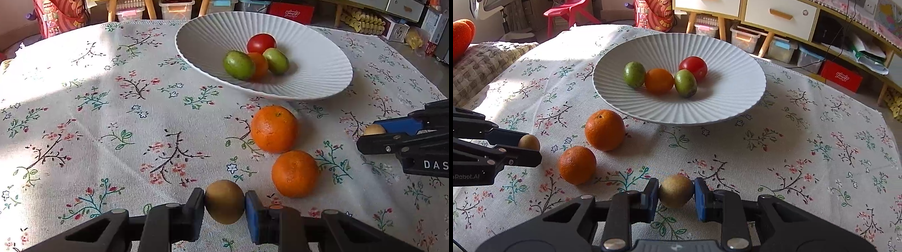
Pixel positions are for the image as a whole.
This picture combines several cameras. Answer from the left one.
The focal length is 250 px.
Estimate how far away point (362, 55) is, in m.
0.405
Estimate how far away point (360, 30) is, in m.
1.388
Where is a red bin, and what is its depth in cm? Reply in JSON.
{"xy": [59, 3], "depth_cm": 81.3}
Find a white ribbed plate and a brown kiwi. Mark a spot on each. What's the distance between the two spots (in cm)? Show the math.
White ribbed plate: pixel (318, 83), depth ≈ 25.6 cm
Brown kiwi: pixel (224, 202), depth ≈ 14.1 cm
Offset in the image plane ≈ 14.2 cm
Depth offset = 25.6 - 14.1 = 11.5 cm
Straight-line distance = √(offset in the image plane² + depth offset²) = √(14.2² + 11.5²) = 18.3 cm
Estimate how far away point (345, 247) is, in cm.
6.7
